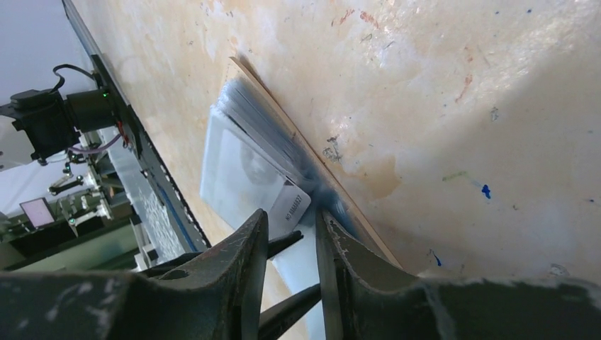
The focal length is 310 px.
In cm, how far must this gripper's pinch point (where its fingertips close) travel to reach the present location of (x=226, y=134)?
5.5

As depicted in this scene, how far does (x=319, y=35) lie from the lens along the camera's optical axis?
114mm

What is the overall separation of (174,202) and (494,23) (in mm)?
439

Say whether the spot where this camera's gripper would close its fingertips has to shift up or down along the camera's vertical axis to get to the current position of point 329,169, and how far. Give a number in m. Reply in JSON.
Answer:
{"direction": "up", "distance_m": 0.022}

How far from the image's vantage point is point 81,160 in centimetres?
285.3

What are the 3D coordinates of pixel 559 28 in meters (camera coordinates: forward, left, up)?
(0.062, -0.053, 0.030)

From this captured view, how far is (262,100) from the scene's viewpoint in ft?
0.492

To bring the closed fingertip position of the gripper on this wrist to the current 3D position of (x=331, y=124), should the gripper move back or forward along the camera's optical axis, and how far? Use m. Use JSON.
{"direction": "back", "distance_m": 0.023}

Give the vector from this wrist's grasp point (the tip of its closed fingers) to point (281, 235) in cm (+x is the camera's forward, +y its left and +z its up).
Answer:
(1.7, 0.7, -1.4)

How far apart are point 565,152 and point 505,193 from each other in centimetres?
1.7

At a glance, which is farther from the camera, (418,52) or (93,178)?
(93,178)

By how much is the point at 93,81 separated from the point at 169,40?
43.0 cm

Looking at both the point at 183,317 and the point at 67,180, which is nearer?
the point at 183,317

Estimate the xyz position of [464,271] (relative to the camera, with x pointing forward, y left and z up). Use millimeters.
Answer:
(101, -54, -33)

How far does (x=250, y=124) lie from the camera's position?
0.483ft

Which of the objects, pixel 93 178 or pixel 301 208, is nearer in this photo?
pixel 301 208

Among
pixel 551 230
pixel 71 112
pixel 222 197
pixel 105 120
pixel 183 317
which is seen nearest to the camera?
pixel 183 317

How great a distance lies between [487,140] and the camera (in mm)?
81

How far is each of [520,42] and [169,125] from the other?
32.0 centimetres

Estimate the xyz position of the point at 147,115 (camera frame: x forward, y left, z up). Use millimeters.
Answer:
(392, 198, 73)

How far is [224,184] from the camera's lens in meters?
0.192

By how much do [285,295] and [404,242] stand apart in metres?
0.142

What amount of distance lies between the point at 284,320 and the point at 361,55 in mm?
113

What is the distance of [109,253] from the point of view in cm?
429.2

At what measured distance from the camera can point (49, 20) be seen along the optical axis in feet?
2.068

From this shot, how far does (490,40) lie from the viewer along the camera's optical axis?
0.072 meters

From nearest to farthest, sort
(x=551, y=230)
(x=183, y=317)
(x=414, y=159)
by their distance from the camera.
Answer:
(x=183, y=317), (x=551, y=230), (x=414, y=159)
